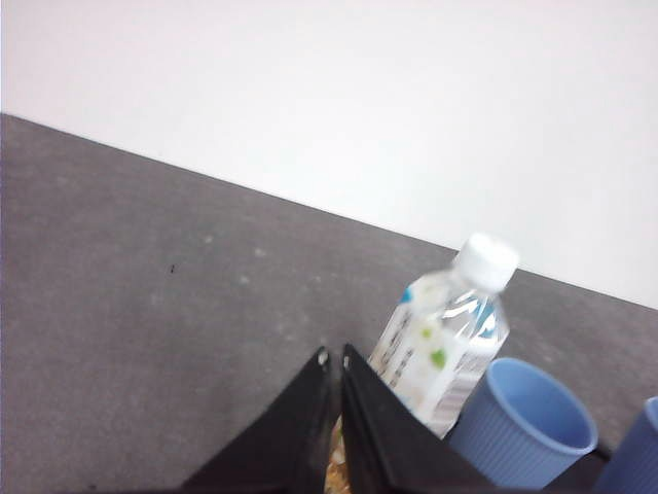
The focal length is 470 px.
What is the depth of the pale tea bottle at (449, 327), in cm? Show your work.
Real size ≈ 6.0 cm
Edge pixels: (402, 298), (496, 355)
Size in pixels = sqrt((496 - 402)^2 + (355 - 298)^2) = 110 px
Distance from the camera = focal length * real size / size in pixels = 470 * 6.0 / 110 = 25.6 cm
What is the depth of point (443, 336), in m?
0.254
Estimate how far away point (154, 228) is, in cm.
55.5
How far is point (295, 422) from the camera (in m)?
0.084
